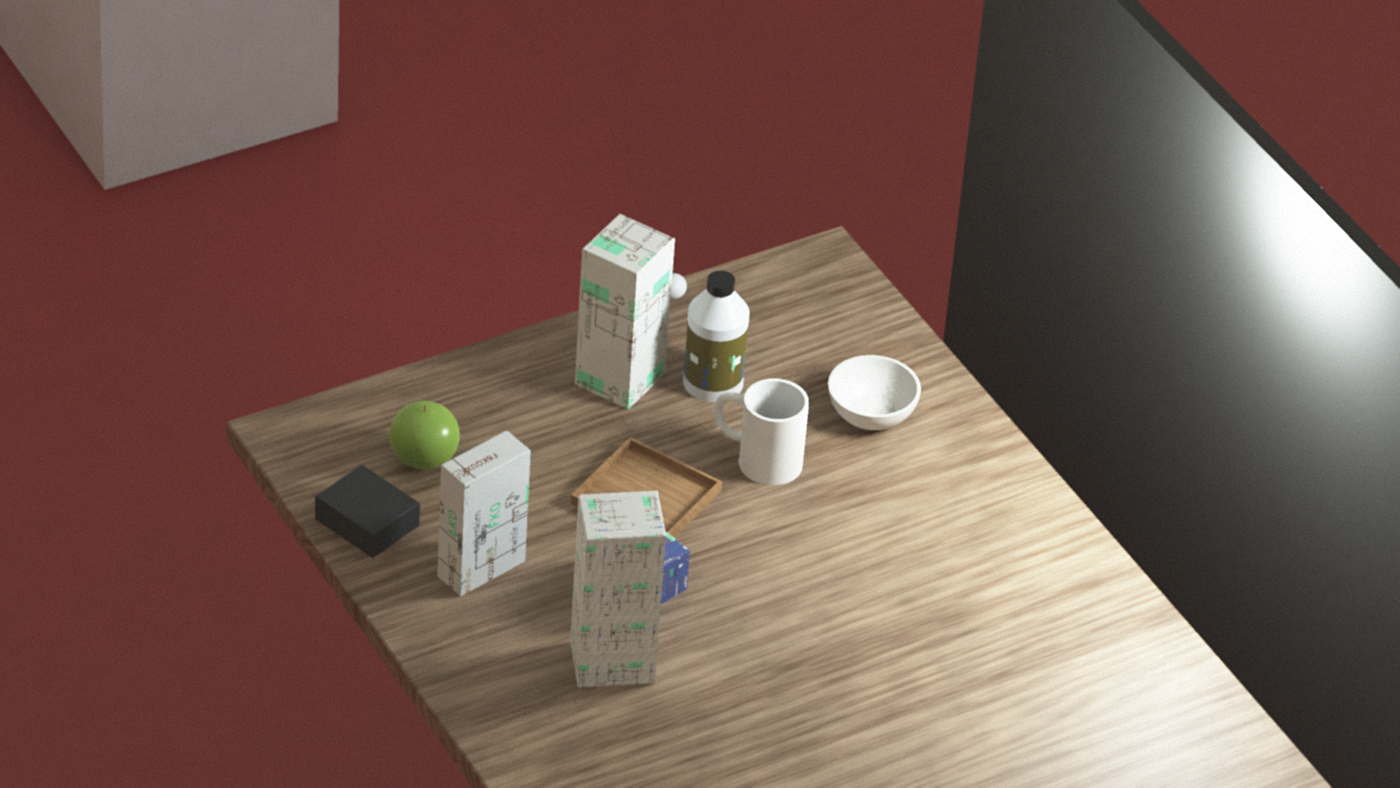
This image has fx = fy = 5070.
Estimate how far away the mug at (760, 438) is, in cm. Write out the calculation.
Real size ≈ 10.7 cm
Opposite edges: (760, 381), (760, 482)
Size in the image = 482 − 381 = 101 px
Distance = focal length × real size / size in the image = 5070 × 10.7 / 101 = 537.1 cm
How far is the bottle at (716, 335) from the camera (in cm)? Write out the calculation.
Real size ≈ 6.3 cm
Opposite edges: (687, 333), (746, 338)
Size in the image = √((746 − 687)² + (338 − 333)²) = 59 px
Distance = focal length × real size / size in the image = 5070 × 6.3 / 59 = 541.4 cm
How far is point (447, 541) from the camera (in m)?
5.21
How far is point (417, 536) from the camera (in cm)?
529.8
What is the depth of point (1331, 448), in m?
5.24
